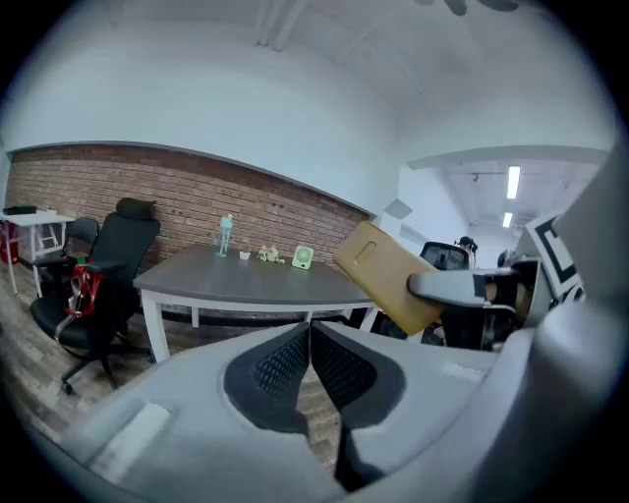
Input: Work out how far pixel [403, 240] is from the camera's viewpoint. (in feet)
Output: 7.0
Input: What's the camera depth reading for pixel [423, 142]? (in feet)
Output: 4.3
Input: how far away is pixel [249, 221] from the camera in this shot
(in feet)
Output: 3.9
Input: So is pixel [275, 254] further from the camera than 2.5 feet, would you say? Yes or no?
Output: Yes
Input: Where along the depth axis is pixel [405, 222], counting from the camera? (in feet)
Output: 6.3
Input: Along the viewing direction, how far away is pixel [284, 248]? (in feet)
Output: 4.5
